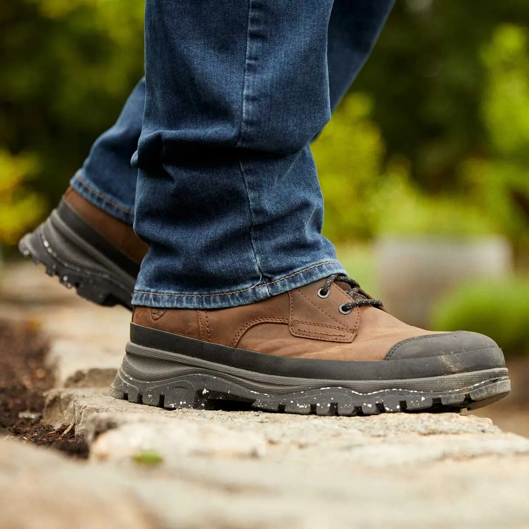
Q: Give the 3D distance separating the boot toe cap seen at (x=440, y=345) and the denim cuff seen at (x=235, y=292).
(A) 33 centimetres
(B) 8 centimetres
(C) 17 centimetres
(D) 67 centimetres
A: C
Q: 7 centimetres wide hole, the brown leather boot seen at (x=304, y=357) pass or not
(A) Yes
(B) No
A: B
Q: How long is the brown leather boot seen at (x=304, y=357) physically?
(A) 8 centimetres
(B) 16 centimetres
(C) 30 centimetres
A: C
